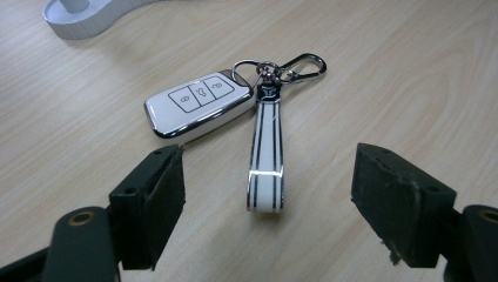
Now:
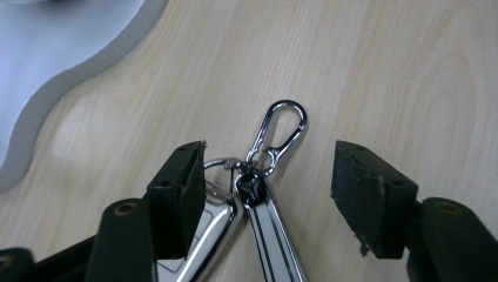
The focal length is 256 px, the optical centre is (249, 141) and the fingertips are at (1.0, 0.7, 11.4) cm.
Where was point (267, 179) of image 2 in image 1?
[281, 93]
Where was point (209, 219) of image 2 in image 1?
[229, 90]
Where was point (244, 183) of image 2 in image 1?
[264, 87]
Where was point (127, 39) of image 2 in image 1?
out of view
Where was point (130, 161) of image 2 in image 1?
[183, 54]
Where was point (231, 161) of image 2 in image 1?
[263, 69]
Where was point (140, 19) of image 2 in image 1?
out of view
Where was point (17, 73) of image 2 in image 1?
out of view
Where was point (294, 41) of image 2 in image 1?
[336, 31]
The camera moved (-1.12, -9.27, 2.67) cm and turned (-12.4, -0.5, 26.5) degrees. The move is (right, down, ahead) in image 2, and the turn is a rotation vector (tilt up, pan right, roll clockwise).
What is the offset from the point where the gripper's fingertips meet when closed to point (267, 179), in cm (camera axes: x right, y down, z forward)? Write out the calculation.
Same point in image 1: (281, 93)
Lens distortion: small
With the camera's turn undone = (281, 93) rotated by (12.4, 0.5, -26.5) degrees = (246, 23)
Disparity in y = 23 − 179 = -156 px
Pixels from centre = 23 − 141 = -118 px
Depth = (focal length × move down − pixels from centre × move ahead) ÷ disparity = (256 × (-9.27) − (-118) × 2.67) ÷ (-156) = (-2373.12 − (-315.06)) ÷ (-156) = -2058.06 ÷ (-156) = 13.2 cm
Right of the camera = (x − centre x) × depth ÷ focal length = (267 − 249) × 13.2 ÷ 256 = 0.9 cm
Down from the camera = (y − centre y) × depth ÷ focal length = (179 − 141) × 13.2 ÷ 256 = 2.0 cm
Offset = (right, down, depth) − fingertips = (0.9, 2.0, 13.2) − (1.0, 0.7, 11.4) = (-0.1, 1.3, 1.8) cm
Would closing now pinch that exact spot? maybe
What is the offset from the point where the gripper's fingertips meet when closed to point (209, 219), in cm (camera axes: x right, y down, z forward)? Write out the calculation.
Same point in image 1: (229, 90)
Lens distortion: small
With the camera's turn undone = (229, 90) rotated by (12.4, 0.5, -26.5) degrees = (195, 46)
Disparity in y = 46 − 219 = -173 px
Pixels from centre = 46 − 141 = -95 px
Depth = (focal length × move down − pixels from centre × move ahead) ÷ disparity = (256 × (-9.27) − (-95) × 2.67) ÷ (-173) = (-2373.12 − (-253.65)) ÷ (-173) = -2119.47 ÷ (-173) = 12.3 cm
Right of the camera = (x − centre x) × depth ÷ focal length = (209 − 249) × 12.3 ÷ 256 = -1.9 cm
Down from the camera = (y − centre y) × depth ÷ focal length = (219 − 141) × 12.3 ÷ 256 = 3.7 cm
Offset = (right, down, depth) − fingertips = (-1.9, 3.7, 12.3) − (1.0, 0.7, 11.4) = (-2.9, 3.0, 0.9) cm
Would closing now pinch that exact spot? no
